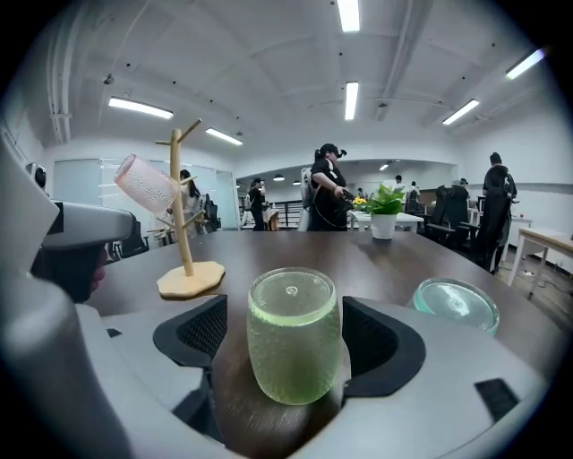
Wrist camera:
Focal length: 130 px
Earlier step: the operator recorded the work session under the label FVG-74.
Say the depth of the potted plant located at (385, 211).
0.42 m
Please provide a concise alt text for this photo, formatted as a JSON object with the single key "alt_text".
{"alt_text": "Wide-angle view from a gripper above a dark table with glassware, a wooden stand and a potted plant, with people in the room beyond."}
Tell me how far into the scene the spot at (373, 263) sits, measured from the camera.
0.30 m
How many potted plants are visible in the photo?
There is one potted plant visible in the photo.
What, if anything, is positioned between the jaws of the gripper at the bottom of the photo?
A translucent green glass is positioned between the jaws of the gripper.
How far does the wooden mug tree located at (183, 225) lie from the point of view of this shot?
0.25 m
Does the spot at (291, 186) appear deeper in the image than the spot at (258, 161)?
Yes
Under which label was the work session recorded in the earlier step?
The work session was recorded under the label FVG-74.
